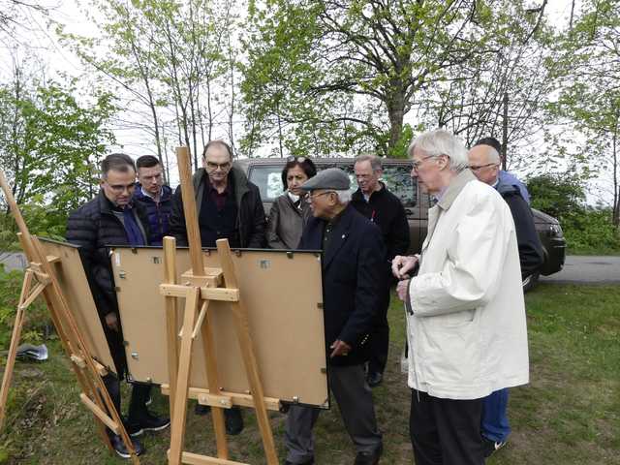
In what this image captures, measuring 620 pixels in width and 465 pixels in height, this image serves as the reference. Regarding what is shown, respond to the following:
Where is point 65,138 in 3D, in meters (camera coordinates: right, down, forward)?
(-4.52, -1.75, 8.04)

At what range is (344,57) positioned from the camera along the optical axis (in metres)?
11.0

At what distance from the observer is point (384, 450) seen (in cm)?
270

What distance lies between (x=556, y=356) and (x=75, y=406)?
4.20 m

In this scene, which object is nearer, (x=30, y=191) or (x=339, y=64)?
(x=30, y=191)

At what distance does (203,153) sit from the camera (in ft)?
9.50

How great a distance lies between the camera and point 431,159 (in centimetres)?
171

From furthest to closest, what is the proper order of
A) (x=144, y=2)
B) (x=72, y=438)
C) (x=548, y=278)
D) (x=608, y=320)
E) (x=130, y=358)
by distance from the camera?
1. (x=144, y=2)
2. (x=548, y=278)
3. (x=608, y=320)
4. (x=72, y=438)
5. (x=130, y=358)

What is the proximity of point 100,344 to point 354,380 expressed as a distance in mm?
1383

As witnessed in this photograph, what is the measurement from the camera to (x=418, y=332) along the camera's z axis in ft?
5.73

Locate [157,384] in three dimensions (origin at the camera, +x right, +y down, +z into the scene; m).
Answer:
(-0.75, 0.74, 2.13)

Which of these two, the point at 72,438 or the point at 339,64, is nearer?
the point at 72,438

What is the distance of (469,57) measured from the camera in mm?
9000

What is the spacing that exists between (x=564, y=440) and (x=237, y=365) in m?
2.27

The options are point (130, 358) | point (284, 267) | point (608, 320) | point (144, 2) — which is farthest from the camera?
point (144, 2)

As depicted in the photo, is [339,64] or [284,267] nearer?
[284,267]

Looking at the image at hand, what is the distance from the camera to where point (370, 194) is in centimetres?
357

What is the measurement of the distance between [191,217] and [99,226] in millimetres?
1177

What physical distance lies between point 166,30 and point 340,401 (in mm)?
10813

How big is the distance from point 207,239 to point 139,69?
965 centimetres

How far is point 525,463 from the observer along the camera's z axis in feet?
8.42

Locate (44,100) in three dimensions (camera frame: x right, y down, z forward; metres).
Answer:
(-4.81, -2.39, 7.88)

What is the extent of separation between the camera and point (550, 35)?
786 centimetres
